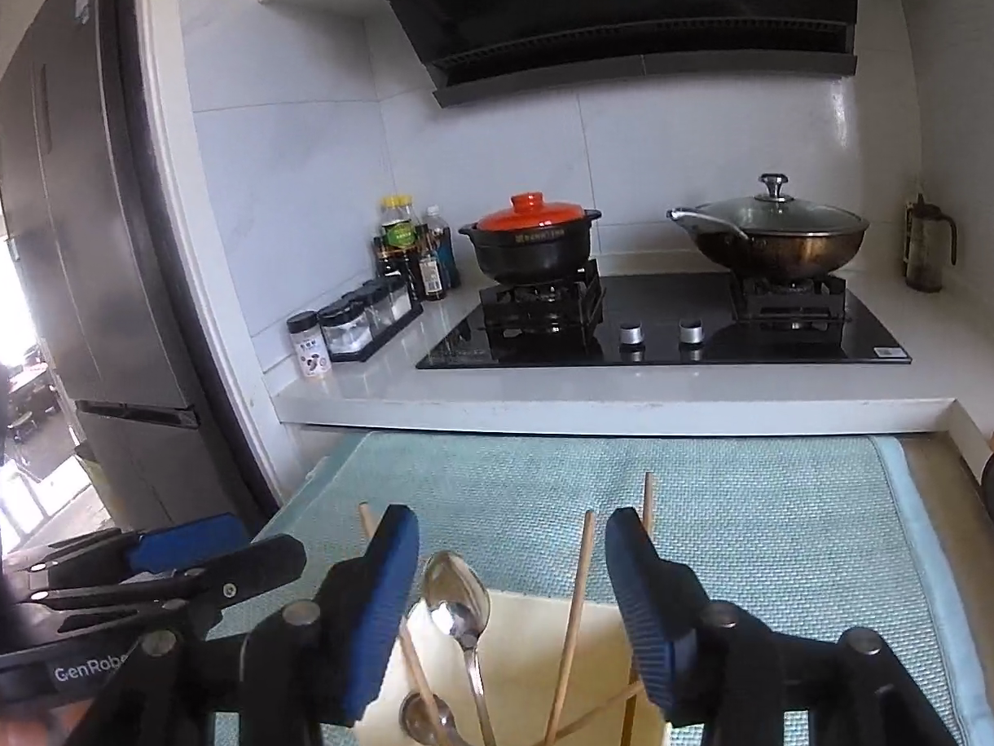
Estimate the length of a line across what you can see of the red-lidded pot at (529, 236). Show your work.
Physical size ≈ 19.3 cm
Opposite edges: (470, 241), (590, 235)
Size in the image = √((590 - 470)² + (241 - 235)²) = 120 px
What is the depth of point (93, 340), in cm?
82.9
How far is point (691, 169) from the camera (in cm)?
89.2
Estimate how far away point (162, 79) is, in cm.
47.9
